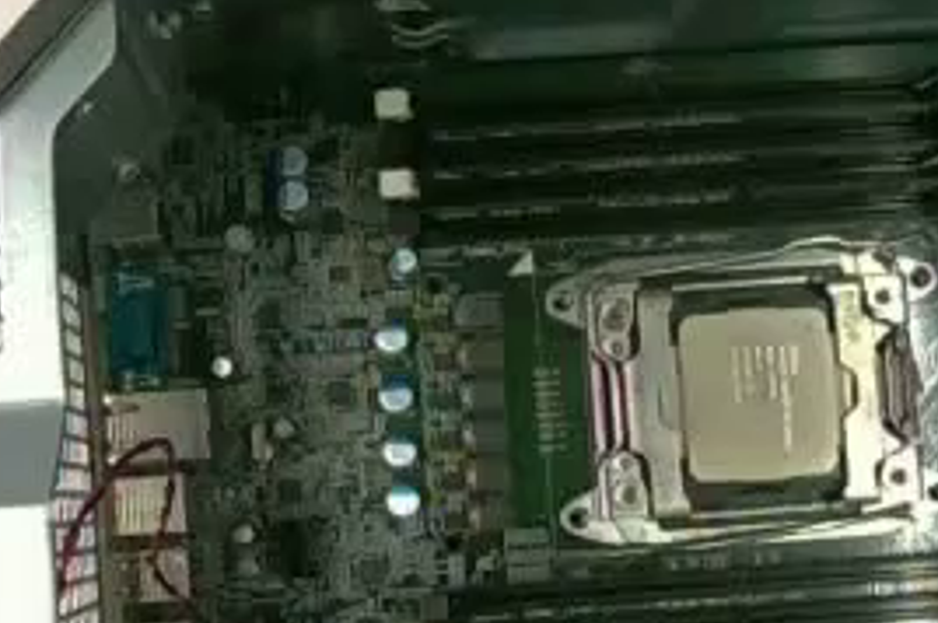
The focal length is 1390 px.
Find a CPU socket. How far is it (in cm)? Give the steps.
Position in the image: (754, 404)
Edge pixels: (592, 405), (917, 384)
Apparent size = sqrt((917 - 592)**2 + (405 - 384)**2) = 326 px
Physical size ~ 8.4 cm
Distance from the camera = focal length * physical size / apparent size = 1390 * 8.4 / 326 = 35.8 cm
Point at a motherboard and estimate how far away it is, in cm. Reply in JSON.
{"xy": [698, 509], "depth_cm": 35.4}
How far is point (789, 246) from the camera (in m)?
0.355
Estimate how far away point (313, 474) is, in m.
0.357
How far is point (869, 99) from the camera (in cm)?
36.0
